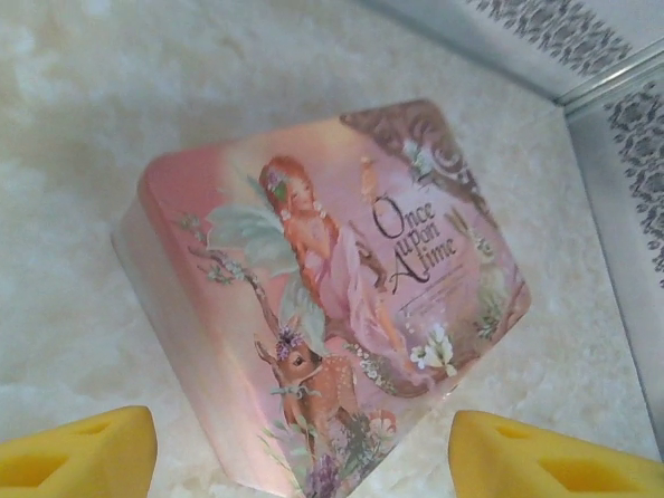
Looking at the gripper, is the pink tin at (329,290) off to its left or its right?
I'm going with right.
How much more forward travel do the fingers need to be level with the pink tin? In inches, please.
That'd be 5.2 inches.
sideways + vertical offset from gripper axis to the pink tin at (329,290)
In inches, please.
Go 0.5 inches to the right and 1.5 inches down.
